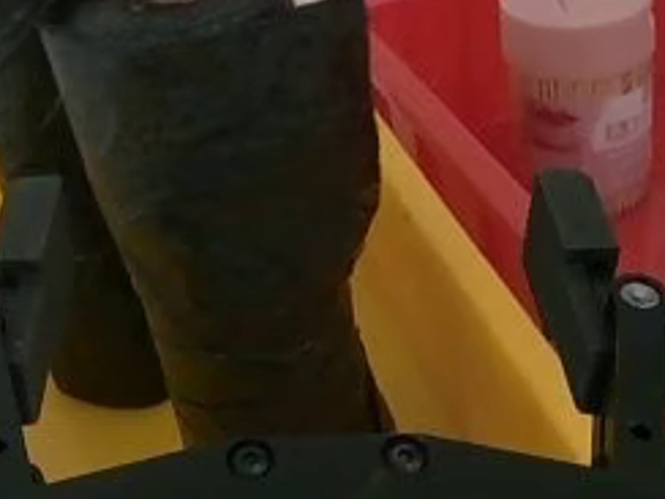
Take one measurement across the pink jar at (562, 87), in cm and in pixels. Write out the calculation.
Real size ≈ 4.7 cm
Endpoints: (513, 87), (650, 87)
Size in pixels = 650 - 513 = 137 px
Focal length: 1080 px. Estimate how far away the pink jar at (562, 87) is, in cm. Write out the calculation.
Distance from the camera = focal length * real size / size in pixels = 1080 * 4.7 / 137 = 37.1 cm
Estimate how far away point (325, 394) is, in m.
0.257
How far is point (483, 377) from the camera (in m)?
0.271
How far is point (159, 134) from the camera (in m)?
0.205
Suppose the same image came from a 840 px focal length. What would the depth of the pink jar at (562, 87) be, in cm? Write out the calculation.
Distance from the camera = focal length * real size / size in pixels = 840 * 4.7 / 137 = 28.8 cm
